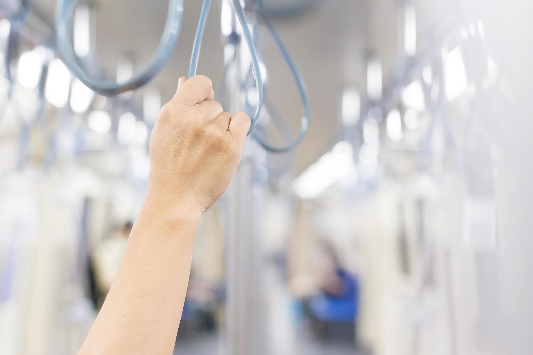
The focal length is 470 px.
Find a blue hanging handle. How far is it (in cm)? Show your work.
Pixel: (300, 90)
Edge pixels: (262, 11), (291, 149)
Span in the image = √((291 − 262)² + (149 − 11)²) = 141 px
Actual span ≈ 19.0 cm
Distance from the camera = focal length × actual span ÷ span in the image = 470 × 19.0 ÷ 141 = 63.3 cm
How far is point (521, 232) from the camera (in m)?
0.646
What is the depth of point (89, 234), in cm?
86.7
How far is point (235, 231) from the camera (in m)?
0.769
